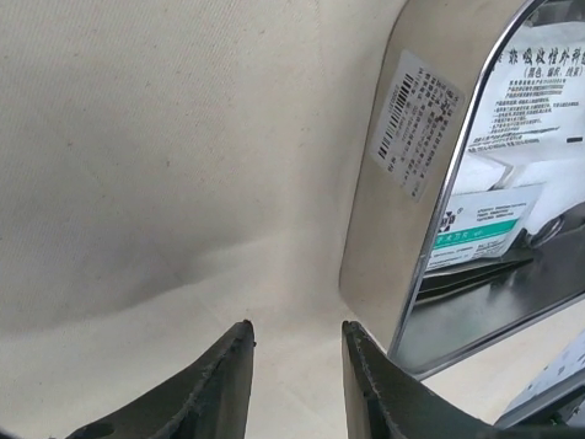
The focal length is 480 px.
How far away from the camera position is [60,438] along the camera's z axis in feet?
0.558

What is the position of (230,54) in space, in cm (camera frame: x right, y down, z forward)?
(-1.6, -4.3, 13.0)

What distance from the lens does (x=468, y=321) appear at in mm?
230

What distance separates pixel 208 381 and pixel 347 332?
45 mm

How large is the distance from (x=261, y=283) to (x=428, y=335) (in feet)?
0.288

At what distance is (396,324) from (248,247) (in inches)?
2.27

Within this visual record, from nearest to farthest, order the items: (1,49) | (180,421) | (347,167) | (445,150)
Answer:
(180,421)
(1,49)
(445,150)
(347,167)

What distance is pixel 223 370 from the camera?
0.330 feet

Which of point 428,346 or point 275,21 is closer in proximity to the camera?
point 275,21

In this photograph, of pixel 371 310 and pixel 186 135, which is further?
pixel 371 310

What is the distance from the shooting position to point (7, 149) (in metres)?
0.116

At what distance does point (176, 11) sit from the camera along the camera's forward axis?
11.8 centimetres

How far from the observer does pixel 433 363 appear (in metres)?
0.202

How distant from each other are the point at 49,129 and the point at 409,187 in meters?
0.097

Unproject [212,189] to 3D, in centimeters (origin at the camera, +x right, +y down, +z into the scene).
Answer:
(-2.4, -0.9, 14.9)

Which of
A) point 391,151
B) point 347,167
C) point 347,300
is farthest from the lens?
point 347,300

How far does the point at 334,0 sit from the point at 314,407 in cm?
20.2

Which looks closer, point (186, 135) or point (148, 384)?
point (186, 135)

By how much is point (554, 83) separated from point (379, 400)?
6.36 inches

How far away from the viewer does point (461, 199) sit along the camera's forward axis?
19.8 cm

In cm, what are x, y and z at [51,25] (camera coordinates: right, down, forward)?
(-5.2, -4.1, 10.8)

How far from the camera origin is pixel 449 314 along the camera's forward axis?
232 mm

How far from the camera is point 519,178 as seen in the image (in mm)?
213
